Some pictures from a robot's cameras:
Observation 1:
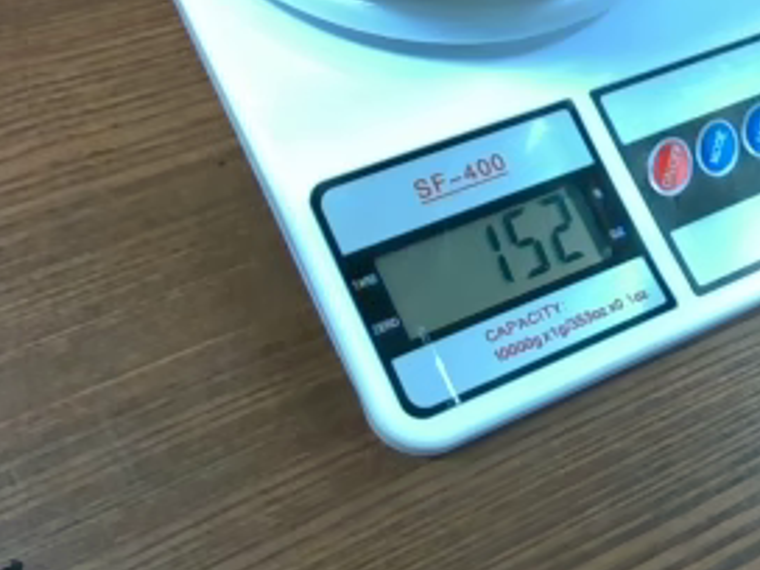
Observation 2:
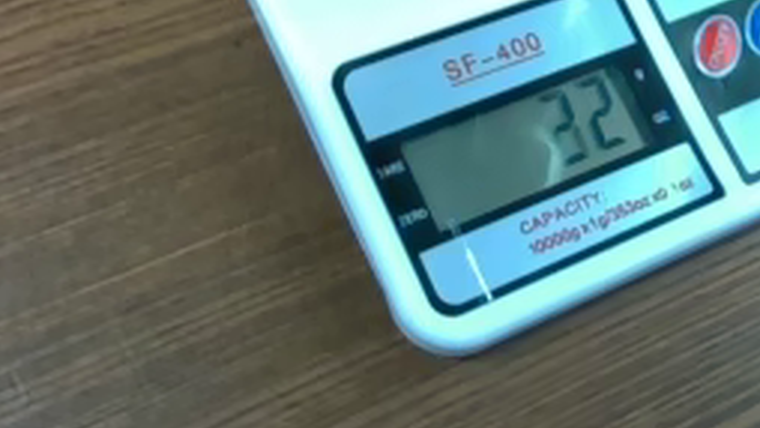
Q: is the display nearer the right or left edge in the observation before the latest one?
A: right
